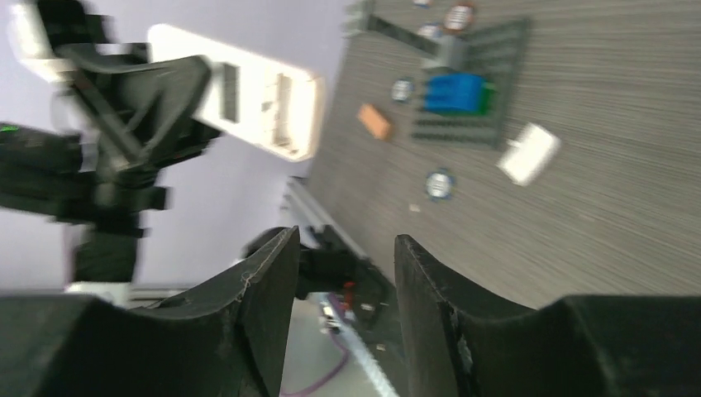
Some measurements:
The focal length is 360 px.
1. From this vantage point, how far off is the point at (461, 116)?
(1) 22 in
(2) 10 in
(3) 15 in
(3)
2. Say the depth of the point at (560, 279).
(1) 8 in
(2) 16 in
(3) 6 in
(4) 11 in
(4)
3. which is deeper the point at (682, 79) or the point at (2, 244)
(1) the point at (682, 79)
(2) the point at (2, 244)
(2)
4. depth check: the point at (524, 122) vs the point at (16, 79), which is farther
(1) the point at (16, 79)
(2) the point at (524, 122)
(1)
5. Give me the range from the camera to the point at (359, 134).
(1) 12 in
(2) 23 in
(2)
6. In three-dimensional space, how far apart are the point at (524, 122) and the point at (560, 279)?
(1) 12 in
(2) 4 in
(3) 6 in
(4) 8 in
(3)
